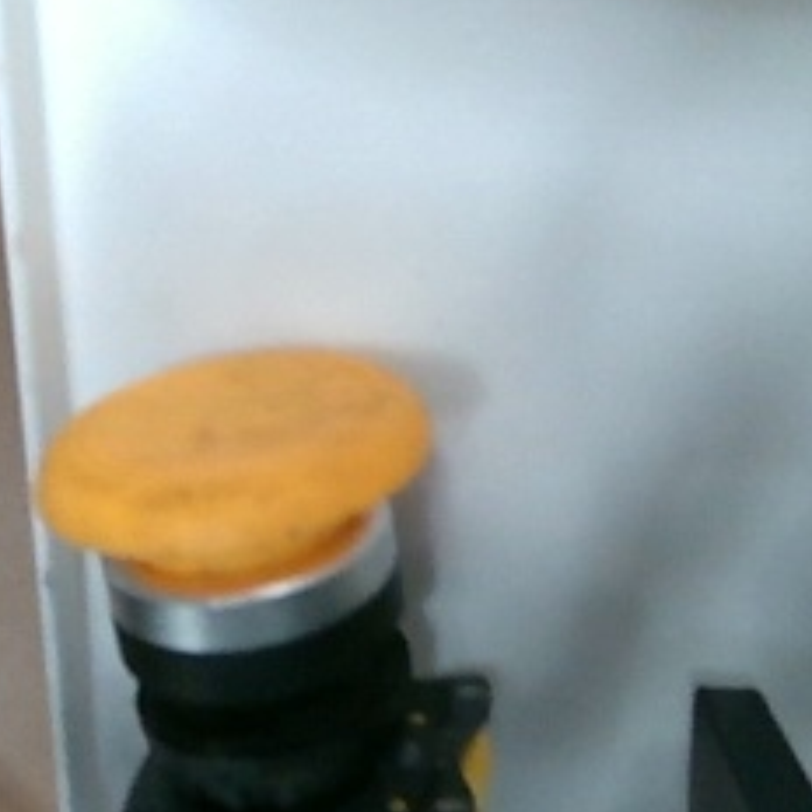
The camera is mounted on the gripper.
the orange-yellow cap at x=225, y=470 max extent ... 4.1 centimetres
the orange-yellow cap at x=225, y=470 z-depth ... 13.3 centimetres
